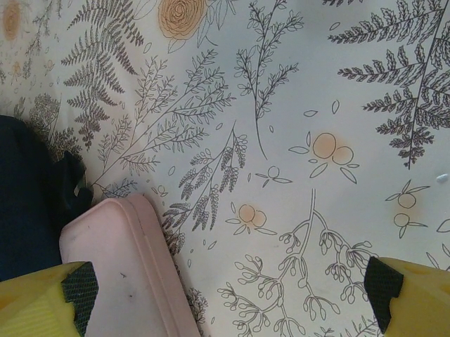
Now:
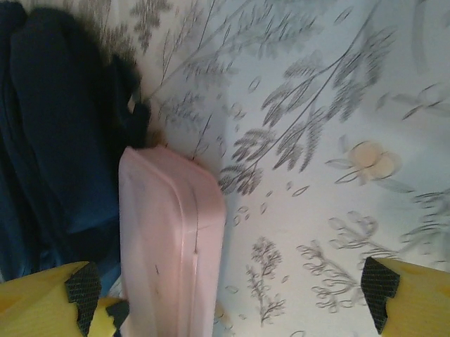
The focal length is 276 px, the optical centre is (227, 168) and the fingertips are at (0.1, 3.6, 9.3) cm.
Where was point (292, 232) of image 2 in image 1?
[212, 278]
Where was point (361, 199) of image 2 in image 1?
[250, 244]
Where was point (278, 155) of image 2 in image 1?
[193, 220]
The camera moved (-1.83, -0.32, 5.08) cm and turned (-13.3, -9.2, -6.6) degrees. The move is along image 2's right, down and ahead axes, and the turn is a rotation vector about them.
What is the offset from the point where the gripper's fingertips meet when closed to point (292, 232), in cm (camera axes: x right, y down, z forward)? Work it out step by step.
In image 1: (212, 278)
Lens distortion: small
With the camera's turn undone = (212, 278) rotated by (13.3, 9.2, 6.6) degrees = (248, 209)
Disparity in x = 248 − 292 = -44 px
Pixels from centre = 248 − 227 = 21 px
Depth = (focal length × move right − pixels from centre × move ahead) / disparity = (276 × (-1.83) − 21 × 5.08) / (-44) = (-505.08 − 106.68) / (-44) = -611.76 / (-44) = 13.9 cm
Right of the camera = (x − centre x) × depth / focal length = (292 − 227) × 13.9 / 276 = 3.3 cm
Down from the camera = (y − centre y) × depth / focal length = (232 − 168) × 13.9 / 276 = 3.2 cm
Offset = (right, down, depth) − fingertips = (3.3, 3.2, 13.9) − (0.1, 3.6, 9.3) = (3.2, -0.4, 4.6) cm
Would closing now pinch that exact spot? no
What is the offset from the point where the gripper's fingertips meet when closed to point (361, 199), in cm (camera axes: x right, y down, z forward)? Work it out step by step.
In image 1: (250, 244)
Lens distortion: small
With the camera's turn undone = (250, 244) rotated by (13.3, 9.2, 6.6) degrees = (289, 184)
Disparity in x = 289 − 361 = -72 px
Pixels from centre = 289 − 227 = 62 px
Depth = (focal length × move right − pixels from centre × move ahead) / disparity = (276 × (-1.83) − 62 × 5.08) / (-72) = (-505.08 − 314.96) / (-72) = -820.04 / (-72) = 11.4 cm
Right of the camera = (x − centre x) × depth / focal length = (361 − 227) × 11.4 / 276 = 5.5 cm
Down from the camera = (y − centre y) × depth / focal length = (199 − 168) × 11.4 / 276 = 1.3 cm
Offset = (right, down, depth) − fingertips = (5.5, 1.3, 11.4) − (0.1, 3.6, 9.3) = (5.4, -2.3, 2.1) cm
Would closing now pinch that exact spot? no
